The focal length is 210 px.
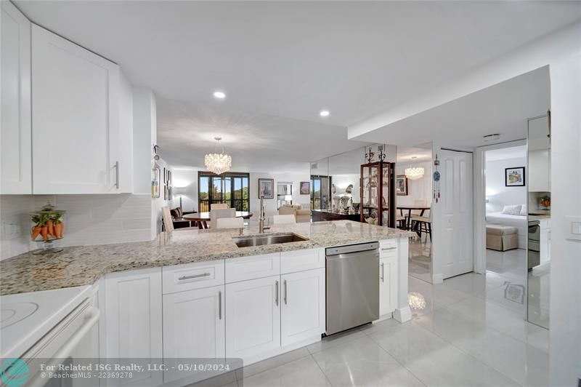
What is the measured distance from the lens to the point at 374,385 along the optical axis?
4.94 ft

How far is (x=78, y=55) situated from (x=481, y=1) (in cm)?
234

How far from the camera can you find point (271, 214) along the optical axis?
9.95 meters

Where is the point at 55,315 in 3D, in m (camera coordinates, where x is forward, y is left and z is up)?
(0.84, 0.93, -0.48)

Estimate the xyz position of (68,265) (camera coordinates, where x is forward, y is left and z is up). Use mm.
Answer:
(1308, 1370, -442)

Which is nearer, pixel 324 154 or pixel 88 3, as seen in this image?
pixel 88 3

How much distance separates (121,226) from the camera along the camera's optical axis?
181 centimetres

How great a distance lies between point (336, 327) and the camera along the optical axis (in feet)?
6.43

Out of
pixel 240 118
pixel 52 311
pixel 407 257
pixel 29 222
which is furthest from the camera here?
pixel 240 118

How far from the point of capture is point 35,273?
46.1 inches

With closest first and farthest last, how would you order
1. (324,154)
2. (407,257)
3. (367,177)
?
(407,257)
(367,177)
(324,154)

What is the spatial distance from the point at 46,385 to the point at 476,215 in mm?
4979

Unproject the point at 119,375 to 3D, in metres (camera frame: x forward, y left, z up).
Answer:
(1.36, 1.10, -1.17)

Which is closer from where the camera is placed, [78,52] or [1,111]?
[1,111]

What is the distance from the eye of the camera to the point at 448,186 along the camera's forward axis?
11.1 ft

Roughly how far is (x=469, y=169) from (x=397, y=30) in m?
3.42

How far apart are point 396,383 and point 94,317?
76.3 inches

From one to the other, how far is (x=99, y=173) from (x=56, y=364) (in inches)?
44.6

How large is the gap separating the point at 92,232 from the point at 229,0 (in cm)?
197

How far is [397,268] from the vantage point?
90.0 inches

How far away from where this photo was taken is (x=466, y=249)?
3584mm

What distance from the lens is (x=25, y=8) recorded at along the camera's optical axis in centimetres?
112
